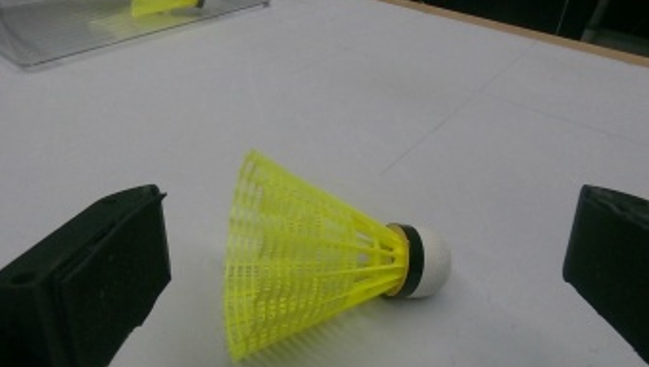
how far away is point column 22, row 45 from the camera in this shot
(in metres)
roughly 0.291 metres

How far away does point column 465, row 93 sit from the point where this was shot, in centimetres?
roughly 30.2 centimetres

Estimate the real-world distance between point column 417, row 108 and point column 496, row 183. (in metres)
roughly 0.085 metres

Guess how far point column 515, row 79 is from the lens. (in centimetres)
roughly 32.6 centimetres

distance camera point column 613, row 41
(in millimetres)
roughly 1394 millimetres

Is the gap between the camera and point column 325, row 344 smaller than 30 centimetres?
yes

